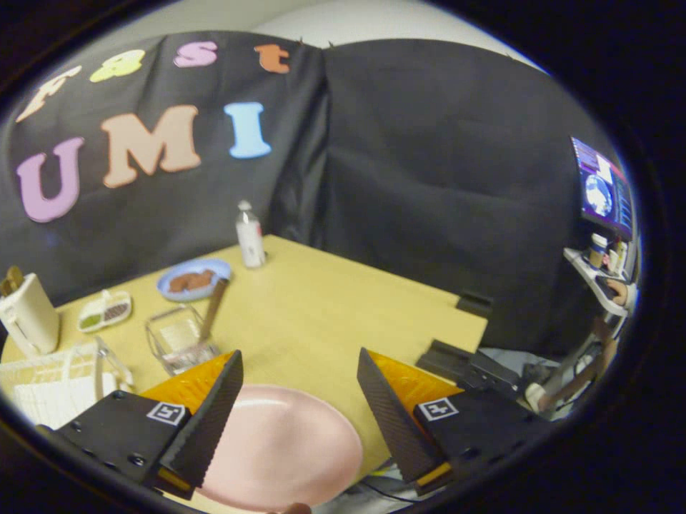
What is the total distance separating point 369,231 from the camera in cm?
114.2

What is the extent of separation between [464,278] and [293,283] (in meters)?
0.741

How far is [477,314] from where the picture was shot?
15.46 inches

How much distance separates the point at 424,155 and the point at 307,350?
3.141 feet

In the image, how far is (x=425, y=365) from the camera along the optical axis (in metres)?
0.273

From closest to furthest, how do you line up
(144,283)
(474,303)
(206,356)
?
1. (206,356)
2. (474,303)
3. (144,283)

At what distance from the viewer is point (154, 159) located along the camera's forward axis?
0.550 metres

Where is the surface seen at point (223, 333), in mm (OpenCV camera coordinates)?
(-202, 151, 344)

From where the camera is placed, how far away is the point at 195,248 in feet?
2.540

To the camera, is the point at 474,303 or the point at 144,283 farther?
the point at 144,283

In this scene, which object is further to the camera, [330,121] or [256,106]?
[330,121]

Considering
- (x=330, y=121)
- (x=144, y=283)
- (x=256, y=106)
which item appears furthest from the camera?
(x=330, y=121)

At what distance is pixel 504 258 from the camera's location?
2.519ft

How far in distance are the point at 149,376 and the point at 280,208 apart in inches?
36.60

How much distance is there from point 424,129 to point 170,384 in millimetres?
1127

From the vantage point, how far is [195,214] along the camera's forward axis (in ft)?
2.441

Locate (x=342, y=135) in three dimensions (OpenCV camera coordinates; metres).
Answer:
(0.026, -0.713, 1.046)

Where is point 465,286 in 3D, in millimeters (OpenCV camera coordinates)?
(535, 137, 904)

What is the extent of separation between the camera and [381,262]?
1.159 m

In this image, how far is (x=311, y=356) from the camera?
0.309 metres

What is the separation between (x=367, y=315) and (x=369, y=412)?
0.698 ft

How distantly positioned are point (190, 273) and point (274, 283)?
25.5 centimetres

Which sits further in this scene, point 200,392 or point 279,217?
point 279,217
